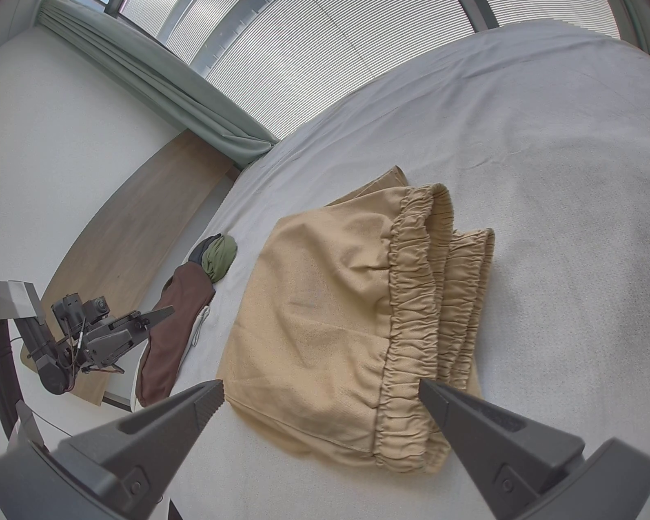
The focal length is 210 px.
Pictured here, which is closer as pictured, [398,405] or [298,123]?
[398,405]

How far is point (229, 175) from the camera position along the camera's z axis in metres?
1.252

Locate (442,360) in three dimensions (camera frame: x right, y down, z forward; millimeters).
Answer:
(68, 57, 105)

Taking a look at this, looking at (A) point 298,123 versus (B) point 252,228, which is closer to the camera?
(B) point 252,228

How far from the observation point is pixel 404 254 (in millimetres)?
125

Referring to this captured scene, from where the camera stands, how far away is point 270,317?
190 millimetres

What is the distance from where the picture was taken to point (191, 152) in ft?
3.527

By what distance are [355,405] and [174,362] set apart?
425 millimetres

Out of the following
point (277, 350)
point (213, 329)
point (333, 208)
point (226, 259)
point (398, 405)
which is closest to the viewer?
point (398, 405)

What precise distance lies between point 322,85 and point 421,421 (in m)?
1.341

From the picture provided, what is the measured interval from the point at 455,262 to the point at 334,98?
4.155 ft

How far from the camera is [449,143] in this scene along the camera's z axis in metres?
0.221

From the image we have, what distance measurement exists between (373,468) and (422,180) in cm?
26.0

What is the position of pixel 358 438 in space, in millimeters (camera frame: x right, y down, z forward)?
(19, 98, 93)

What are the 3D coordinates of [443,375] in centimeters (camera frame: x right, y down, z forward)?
(6.9, 6.5, 10.1)

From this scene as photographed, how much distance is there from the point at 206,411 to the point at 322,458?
0.349 feet

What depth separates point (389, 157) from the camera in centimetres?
28.6

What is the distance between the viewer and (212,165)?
46.17 inches

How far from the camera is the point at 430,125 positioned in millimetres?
272

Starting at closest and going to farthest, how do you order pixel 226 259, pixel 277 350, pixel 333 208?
pixel 277 350 < pixel 333 208 < pixel 226 259

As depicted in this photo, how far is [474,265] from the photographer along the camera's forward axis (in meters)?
0.114

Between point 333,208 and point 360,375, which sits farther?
point 333,208

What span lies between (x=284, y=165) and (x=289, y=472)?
2.331ft
